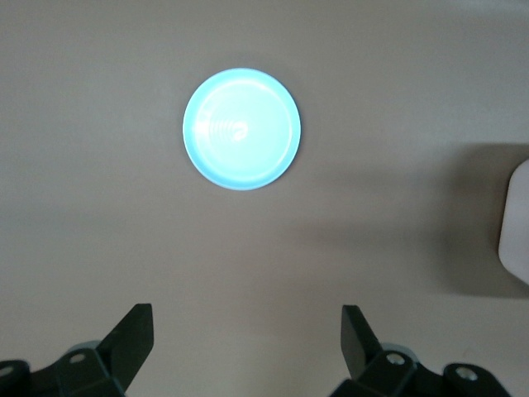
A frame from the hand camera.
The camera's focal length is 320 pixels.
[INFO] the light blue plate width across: 185 mm.
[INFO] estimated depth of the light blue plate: 511 mm.
